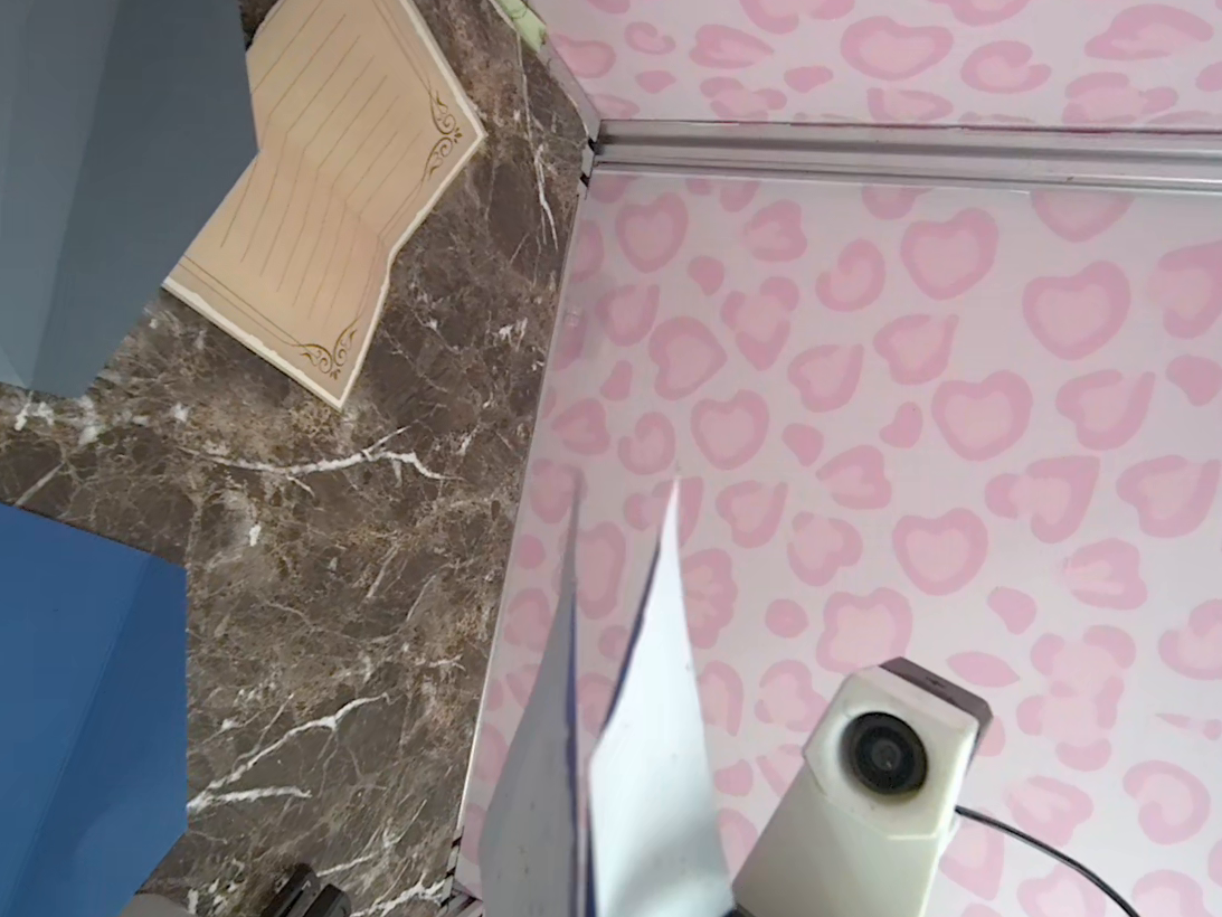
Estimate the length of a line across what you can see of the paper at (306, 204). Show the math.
Real size: about 18.3 cm
Opposite edges: (236, 337), (412, 5)
Size in the image = sqrt((412 - 236)^2 + (337 - 5)^2) = 376 px
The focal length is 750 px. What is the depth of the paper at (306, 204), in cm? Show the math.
Depth = focal length * real size / size in the image = 750 * 18.3 / 376 = 36.5 cm
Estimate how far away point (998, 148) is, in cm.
57.7
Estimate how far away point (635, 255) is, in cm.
72.4
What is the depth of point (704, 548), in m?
0.704
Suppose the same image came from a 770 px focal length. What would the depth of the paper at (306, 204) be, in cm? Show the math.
Depth = focal length * real size / size in the image = 770 * 18.3 / 376 = 37.5 cm
